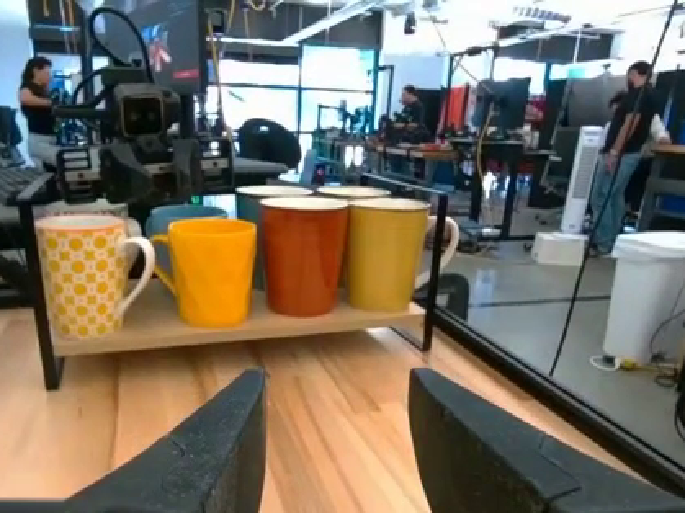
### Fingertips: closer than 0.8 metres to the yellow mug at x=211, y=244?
yes

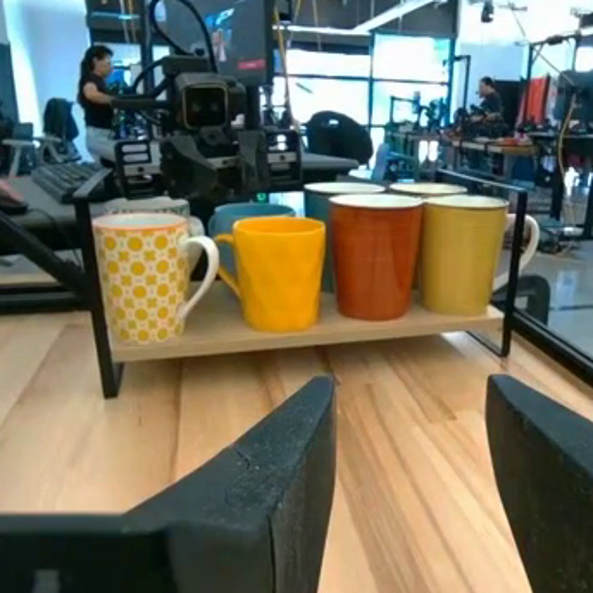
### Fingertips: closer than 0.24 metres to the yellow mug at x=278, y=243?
no

